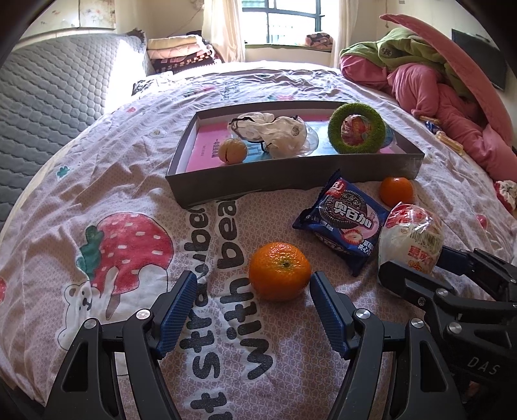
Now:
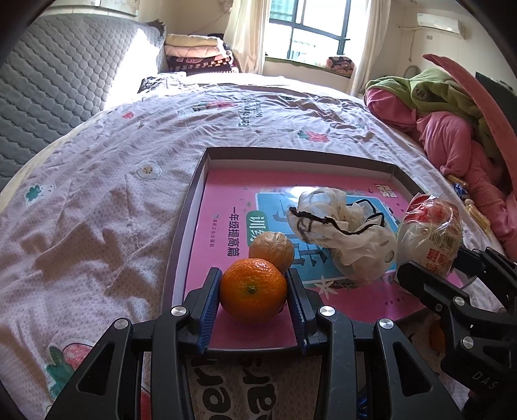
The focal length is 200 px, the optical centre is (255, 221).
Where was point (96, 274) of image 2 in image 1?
[125, 190]
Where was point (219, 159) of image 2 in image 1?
[206, 118]
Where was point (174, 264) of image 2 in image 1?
[178, 157]
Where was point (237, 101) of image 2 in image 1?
[219, 85]
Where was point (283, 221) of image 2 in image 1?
hidden
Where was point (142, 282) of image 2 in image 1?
[158, 178]
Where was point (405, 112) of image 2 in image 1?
[376, 71]
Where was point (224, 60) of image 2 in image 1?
[205, 55]
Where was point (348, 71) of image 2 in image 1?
[328, 45]
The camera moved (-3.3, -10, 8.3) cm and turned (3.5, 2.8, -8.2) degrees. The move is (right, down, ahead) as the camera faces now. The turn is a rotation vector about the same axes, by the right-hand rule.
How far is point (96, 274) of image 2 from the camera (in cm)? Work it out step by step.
Same point in image 1: (125, 190)
Lens distortion: too large to triangulate
Depth ≈ 13.1 cm
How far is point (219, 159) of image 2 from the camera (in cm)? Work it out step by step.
Same point in image 1: (206, 118)
Lens distortion: too large to triangulate
Depth ≈ 24.4 cm
